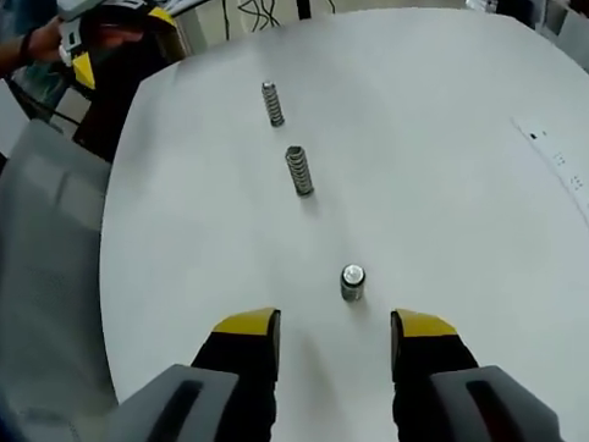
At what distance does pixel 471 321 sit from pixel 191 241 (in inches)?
10.13

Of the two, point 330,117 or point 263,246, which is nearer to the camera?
point 263,246

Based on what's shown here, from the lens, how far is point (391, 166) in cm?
23.6

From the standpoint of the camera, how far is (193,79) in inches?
15.37

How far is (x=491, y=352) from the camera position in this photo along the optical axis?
0.466ft

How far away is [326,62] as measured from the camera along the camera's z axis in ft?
1.123

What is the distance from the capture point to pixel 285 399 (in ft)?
0.533

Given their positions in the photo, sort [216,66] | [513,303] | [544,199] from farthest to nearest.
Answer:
[216,66] → [544,199] → [513,303]

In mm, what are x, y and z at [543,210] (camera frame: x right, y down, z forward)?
(259, -5, 179)

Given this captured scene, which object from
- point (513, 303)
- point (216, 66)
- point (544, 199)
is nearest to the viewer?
point (513, 303)

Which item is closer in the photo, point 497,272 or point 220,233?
point 497,272

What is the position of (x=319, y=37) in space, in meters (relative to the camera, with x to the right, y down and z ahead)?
(0.036, -0.341, 0.393)

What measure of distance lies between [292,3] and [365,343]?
357.4 cm

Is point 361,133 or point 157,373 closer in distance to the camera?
point 157,373

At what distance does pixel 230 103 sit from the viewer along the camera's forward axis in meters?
0.329

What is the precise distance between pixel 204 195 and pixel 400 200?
7.64 inches

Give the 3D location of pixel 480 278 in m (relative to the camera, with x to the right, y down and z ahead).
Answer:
(0.152, 0.052, 0.171)

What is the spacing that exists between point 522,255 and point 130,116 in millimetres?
607

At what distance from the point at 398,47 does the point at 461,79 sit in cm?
13.0

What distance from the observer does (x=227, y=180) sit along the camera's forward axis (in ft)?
0.865

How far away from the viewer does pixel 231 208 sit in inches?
9.74

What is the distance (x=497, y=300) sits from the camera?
0.159 metres

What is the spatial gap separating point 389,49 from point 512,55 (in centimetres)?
31.1
